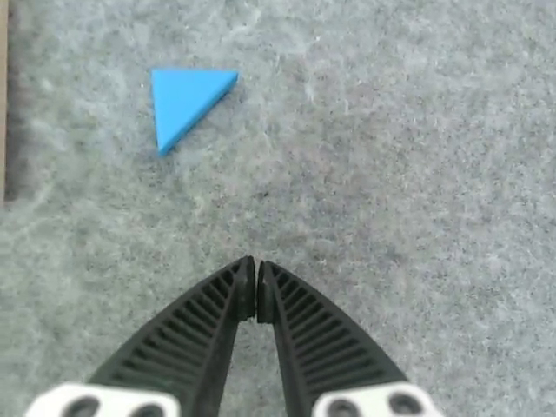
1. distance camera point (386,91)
19.8 cm
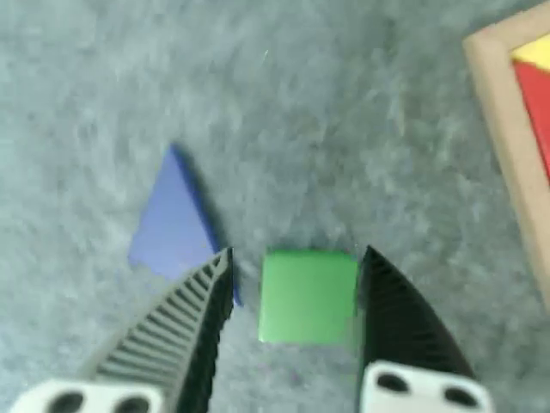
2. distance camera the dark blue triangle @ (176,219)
13.8 cm
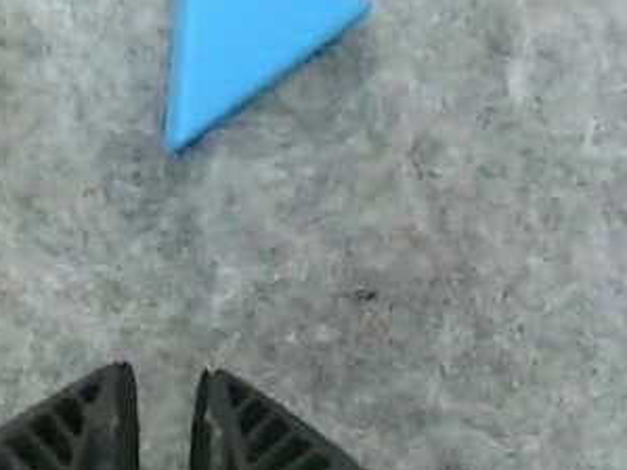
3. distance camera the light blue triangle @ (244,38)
16.8 cm
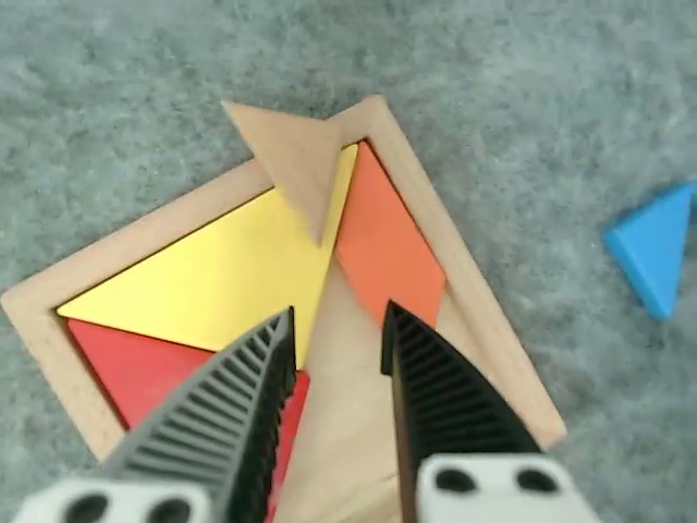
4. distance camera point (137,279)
13.0 cm
